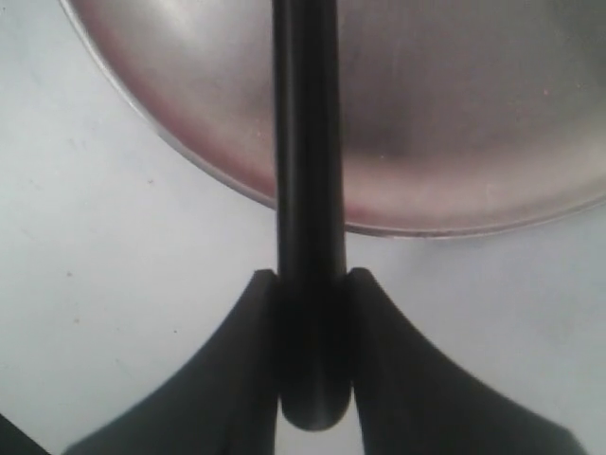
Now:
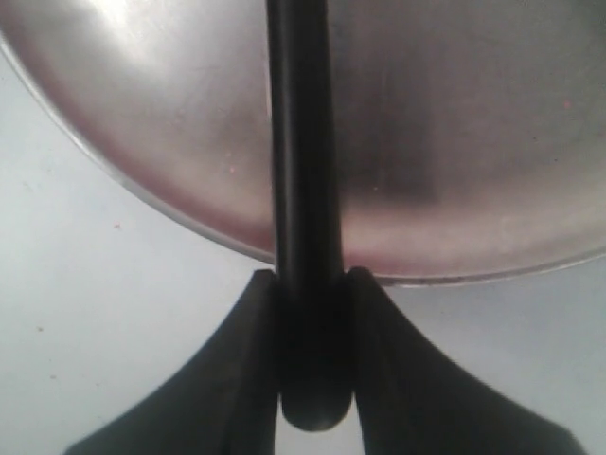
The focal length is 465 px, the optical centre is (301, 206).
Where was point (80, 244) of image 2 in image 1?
[117, 195]
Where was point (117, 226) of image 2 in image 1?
[153, 180]
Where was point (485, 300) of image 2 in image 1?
[470, 250]
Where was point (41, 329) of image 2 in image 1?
[75, 273]
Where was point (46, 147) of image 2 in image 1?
[93, 107]
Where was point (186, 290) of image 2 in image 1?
[210, 239]
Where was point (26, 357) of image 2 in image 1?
[58, 299]
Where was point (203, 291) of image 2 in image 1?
[226, 240]
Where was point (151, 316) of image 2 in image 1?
[178, 262]
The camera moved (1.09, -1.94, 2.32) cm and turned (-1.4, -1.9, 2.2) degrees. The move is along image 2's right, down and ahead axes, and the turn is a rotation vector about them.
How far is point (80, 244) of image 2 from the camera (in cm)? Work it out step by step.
In image 1: (117, 195)
Lens distortion: small
With the camera's turn undone = (117, 195) rotated by (1.4, 1.9, -2.2) degrees = (134, 191)
Shift in x = 134 - 80 = 54 px
Pixels from centre = 134 - 301 = -167 px
Depth = (focal length × move right - pixels from centre × move ahead) / shift = (465 × 1.09 - (-167) × 2.32) / 54 = (506.85 - (-387.44)) / 54 = 894.29 / 54 = 16.6 cm
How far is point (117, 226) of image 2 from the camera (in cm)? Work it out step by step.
In image 1: (153, 180)
Lens distortion: small
With the camera's turn undone = (153, 180) rotated by (1.4, 1.9, -2.2) degrees = (169, 174)
Shift in x = 169 - 117 = 52 px
Pixels from centre = 169 - 301 = -132 px
Depth = (focal length × move right - pixels from centre × move ahead) / shift = (465 × 1.09 - (-132) × 2.32) / 52 = (506.85 - (-306.24)) / 52 = 813.09 / 52 = 15.6 cm
